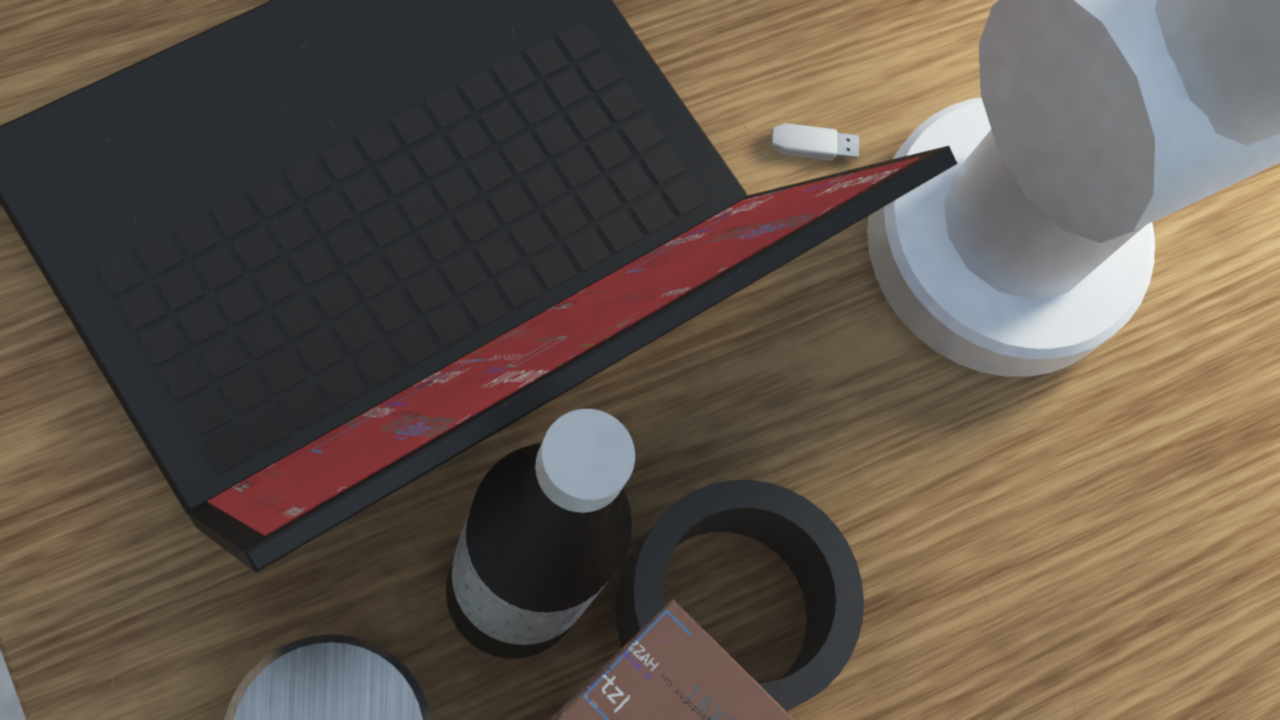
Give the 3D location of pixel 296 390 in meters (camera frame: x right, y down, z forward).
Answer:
(-0.153, 0.014, 0.751)

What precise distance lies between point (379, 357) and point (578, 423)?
24.4 cm

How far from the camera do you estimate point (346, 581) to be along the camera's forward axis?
0.740 meters

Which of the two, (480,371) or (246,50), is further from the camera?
(246,50)

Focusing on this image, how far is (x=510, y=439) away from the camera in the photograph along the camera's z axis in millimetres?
773

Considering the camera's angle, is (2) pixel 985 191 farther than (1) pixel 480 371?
Yes

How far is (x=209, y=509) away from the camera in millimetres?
694

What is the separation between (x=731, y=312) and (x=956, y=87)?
180 mm

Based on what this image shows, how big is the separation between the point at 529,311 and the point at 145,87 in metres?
0.207

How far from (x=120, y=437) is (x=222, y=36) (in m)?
0.198

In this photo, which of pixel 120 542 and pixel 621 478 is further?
pixel 120 542

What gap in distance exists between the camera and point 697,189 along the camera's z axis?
816mm

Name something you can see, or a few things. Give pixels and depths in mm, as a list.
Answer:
- laptop [385,238]: 780 mm

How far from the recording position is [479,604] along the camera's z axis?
666 mm

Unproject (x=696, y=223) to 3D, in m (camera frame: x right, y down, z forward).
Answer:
(0.027, -0.066, 0.811)

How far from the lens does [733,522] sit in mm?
759

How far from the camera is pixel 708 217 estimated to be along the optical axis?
2.669 ft

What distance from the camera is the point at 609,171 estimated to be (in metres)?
0.812
